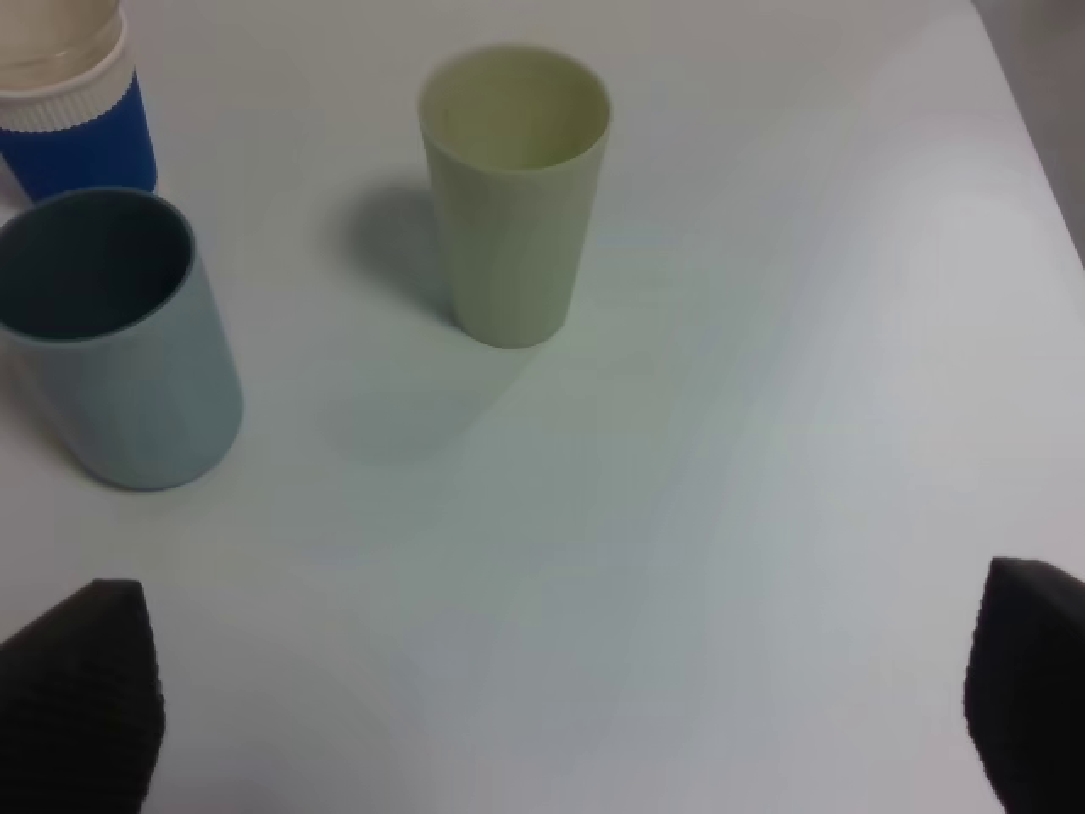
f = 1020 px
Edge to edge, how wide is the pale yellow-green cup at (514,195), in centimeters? It's about 6.2 centimeters across.
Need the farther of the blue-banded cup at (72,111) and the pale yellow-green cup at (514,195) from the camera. Farther: the blue-banded cup
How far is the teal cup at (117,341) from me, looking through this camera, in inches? The teal cup at (117,341) sits about 12.5 inches away.
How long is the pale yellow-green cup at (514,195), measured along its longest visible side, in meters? Somewhere around 0.120 meters.
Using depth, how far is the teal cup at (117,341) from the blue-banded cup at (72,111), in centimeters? Estimated: 15.2 centimeters.
